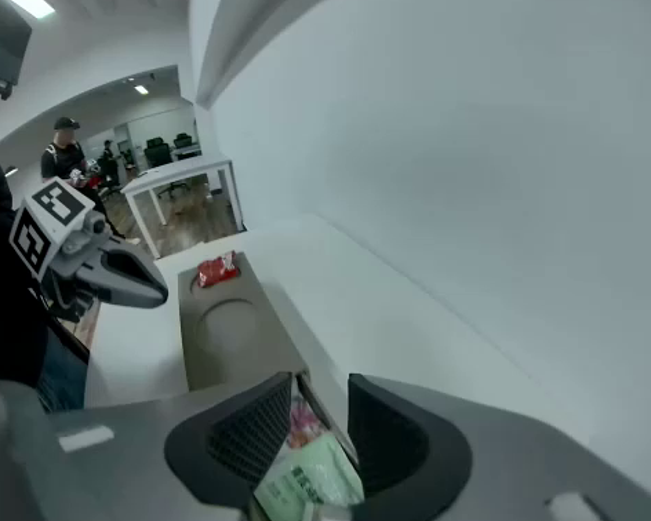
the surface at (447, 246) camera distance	0.302 m
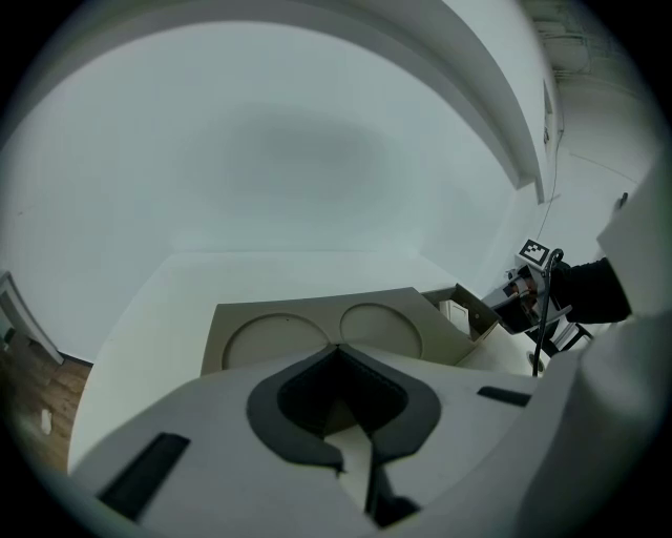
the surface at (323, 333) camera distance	0.133 m
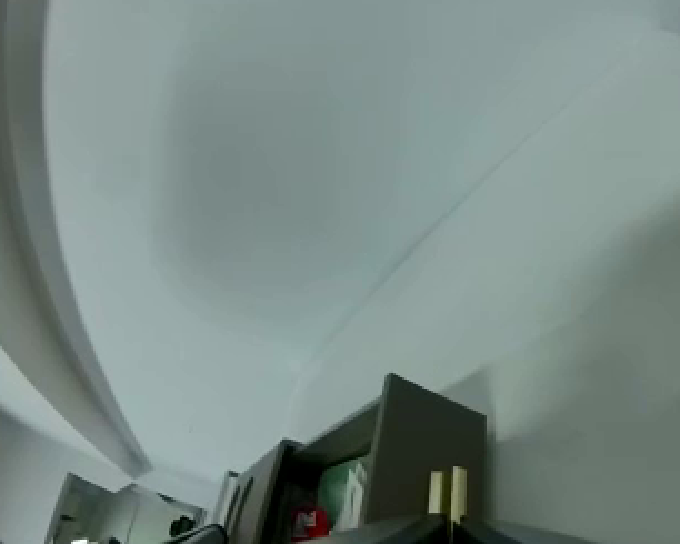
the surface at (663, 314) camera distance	0.087 m
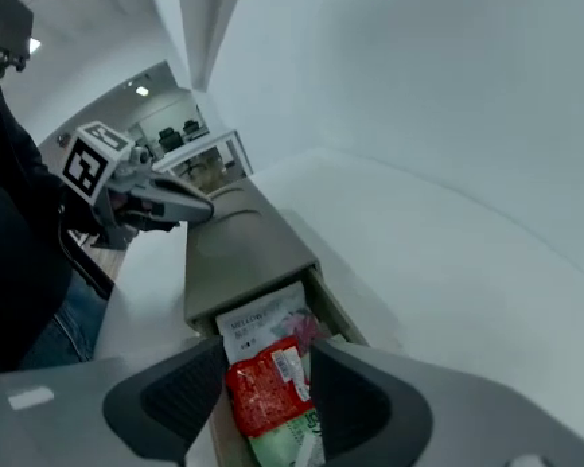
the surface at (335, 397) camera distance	0.078 m
